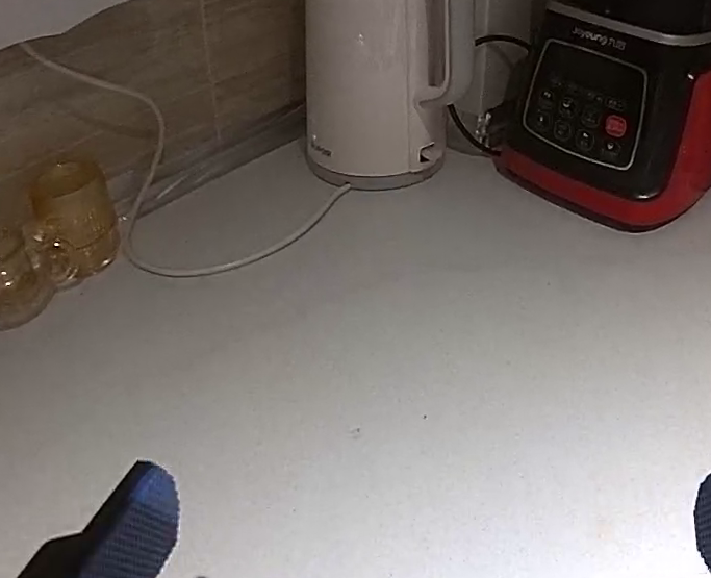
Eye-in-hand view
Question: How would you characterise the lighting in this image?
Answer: The lighting is uneven, with the foreground bright and the back of the scene dimmer.

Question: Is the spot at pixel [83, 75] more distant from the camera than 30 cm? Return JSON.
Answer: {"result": true}

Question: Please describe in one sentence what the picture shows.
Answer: A pale worktop holds a white electric kettle with a white cord, a red and black appliance with a control panel, and amber glass mugs, with the tips of a gripper visible at the lower edges.

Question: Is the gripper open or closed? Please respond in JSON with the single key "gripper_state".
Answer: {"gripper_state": "open"}

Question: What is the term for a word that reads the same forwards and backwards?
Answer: A palindrome

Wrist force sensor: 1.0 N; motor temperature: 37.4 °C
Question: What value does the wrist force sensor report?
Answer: 1.0 N

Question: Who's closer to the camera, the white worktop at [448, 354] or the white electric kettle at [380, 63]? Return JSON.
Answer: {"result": "white worktop"}

